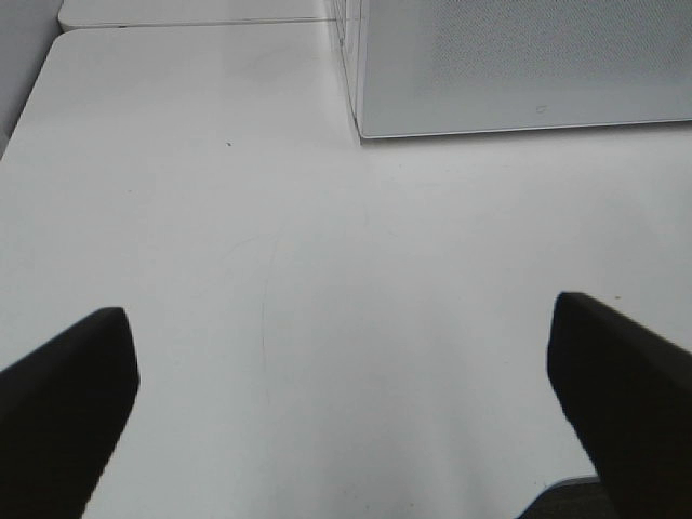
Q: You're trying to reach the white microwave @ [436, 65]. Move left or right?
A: Right.
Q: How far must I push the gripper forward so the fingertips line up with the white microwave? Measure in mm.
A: 383 millimetres.
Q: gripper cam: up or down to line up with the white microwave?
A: Up.
